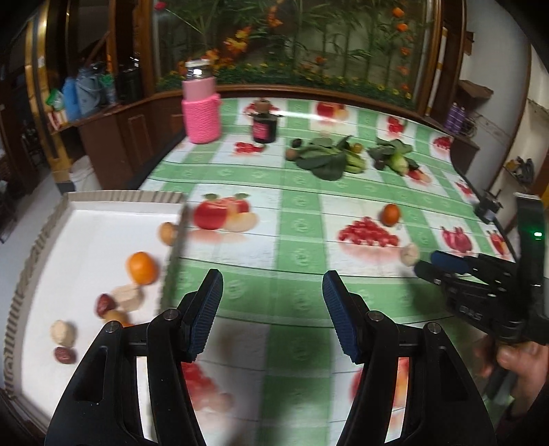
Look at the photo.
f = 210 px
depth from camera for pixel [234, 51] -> 88.1 cm
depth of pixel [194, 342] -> 6.8 cm
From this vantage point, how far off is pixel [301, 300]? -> 20.1 cm
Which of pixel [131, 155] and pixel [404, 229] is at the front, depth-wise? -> pixel [404, 229]
